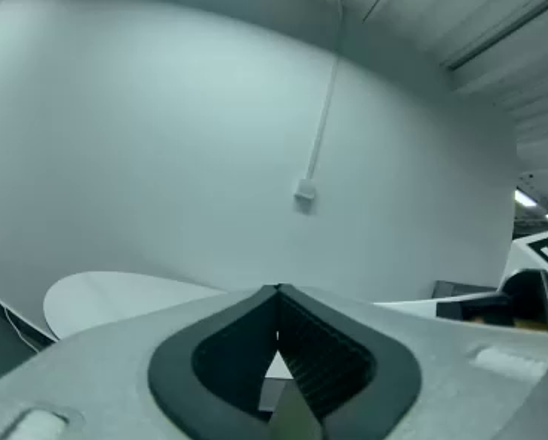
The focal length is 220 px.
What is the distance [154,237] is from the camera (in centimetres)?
103.2

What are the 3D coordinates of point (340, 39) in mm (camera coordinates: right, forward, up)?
(435, 1134, 1164)

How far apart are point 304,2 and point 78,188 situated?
5.959 ft

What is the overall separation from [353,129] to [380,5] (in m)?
0.94

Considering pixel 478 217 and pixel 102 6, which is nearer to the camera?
pixel 102 6

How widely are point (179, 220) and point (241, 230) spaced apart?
30.4 cm

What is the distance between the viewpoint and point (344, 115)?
115.6 centimetres

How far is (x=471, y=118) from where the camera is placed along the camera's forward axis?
1.34m

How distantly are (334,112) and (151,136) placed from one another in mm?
1000

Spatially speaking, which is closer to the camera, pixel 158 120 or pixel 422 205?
pixel 158 120

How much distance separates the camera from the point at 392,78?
47.35 inches

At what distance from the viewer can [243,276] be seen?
43.57 inches

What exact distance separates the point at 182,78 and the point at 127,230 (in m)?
0.84

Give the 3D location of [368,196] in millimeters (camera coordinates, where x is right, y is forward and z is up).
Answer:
(530, 1196, 123)

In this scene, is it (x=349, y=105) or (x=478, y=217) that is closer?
(x=349, y=105)

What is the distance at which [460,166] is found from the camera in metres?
1.32

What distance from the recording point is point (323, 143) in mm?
1142

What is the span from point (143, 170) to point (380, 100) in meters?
1.43

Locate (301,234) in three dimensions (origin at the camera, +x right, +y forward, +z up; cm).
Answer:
(13.8, 114.2, -7.7)

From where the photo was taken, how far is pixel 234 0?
1.01m

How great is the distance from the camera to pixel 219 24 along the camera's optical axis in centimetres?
101.2
